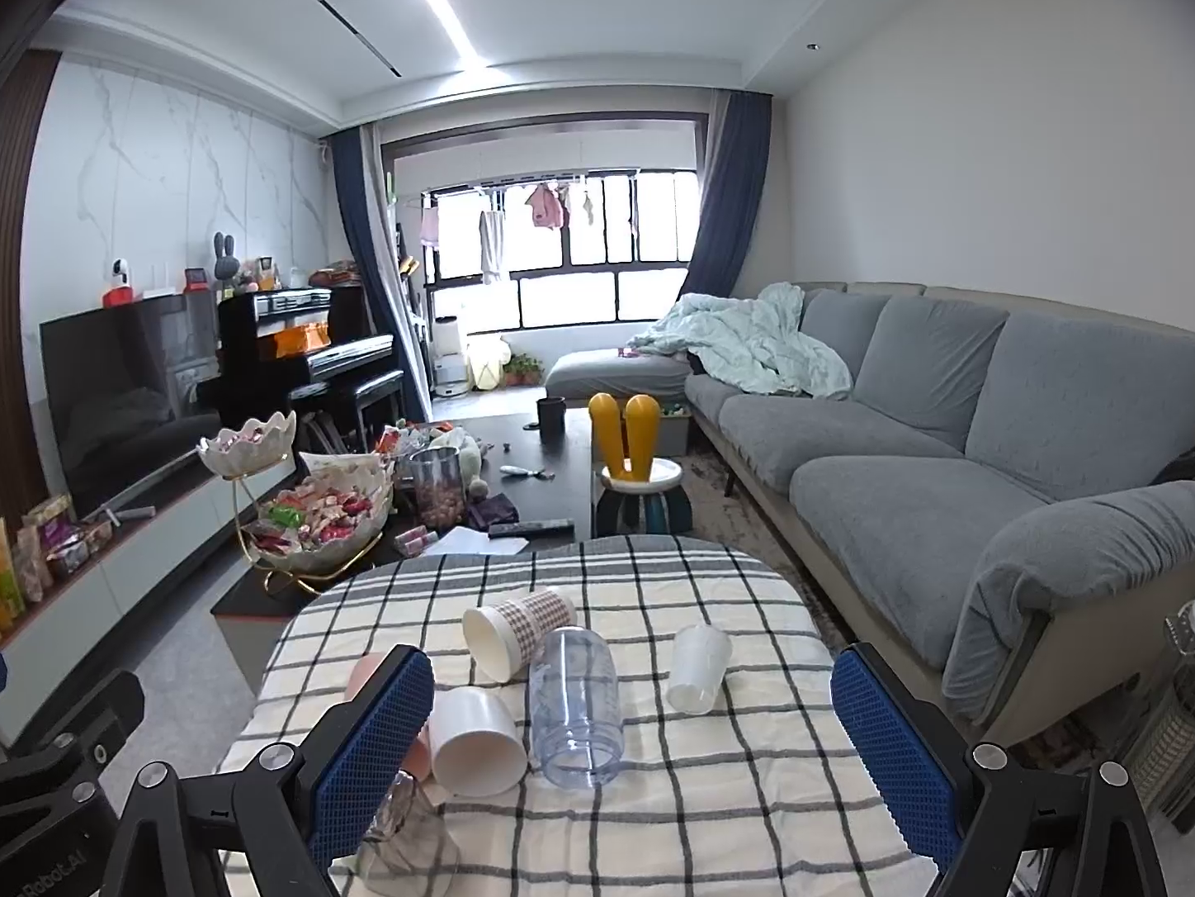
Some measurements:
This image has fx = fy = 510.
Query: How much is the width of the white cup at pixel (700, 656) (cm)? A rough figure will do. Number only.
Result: 4
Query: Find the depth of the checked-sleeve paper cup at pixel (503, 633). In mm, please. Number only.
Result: 413
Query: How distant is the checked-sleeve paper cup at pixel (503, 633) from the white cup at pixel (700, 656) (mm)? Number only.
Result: 166
